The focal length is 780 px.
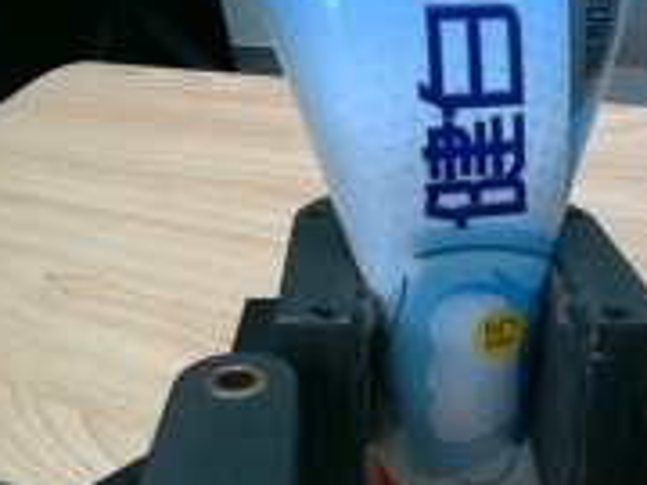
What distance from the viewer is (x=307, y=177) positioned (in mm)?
369

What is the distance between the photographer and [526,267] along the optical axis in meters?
0.08

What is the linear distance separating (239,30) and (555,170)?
1.82m

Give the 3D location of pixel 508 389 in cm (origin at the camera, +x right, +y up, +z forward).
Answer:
(2.1, -1.7, 8.8)

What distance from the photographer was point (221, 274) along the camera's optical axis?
324 mm

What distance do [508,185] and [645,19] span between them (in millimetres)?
1890

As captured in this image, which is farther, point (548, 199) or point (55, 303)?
point (55, 303)

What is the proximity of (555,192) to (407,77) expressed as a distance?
0.81 inches

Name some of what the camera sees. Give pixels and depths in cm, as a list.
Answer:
- tube (454, 48): 7.7 cm

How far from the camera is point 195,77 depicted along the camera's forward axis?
1.571 ft

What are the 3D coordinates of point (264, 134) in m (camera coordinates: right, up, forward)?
(-0.030, 0.057, 0.408)

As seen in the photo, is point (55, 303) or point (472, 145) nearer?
point (472, 145)

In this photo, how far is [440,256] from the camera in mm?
83

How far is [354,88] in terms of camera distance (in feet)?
0.26

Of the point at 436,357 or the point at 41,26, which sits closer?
the point at 436,357

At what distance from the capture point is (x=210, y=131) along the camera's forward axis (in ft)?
1.38

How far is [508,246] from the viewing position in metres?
0.08

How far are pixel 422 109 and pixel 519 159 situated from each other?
12 millimetres
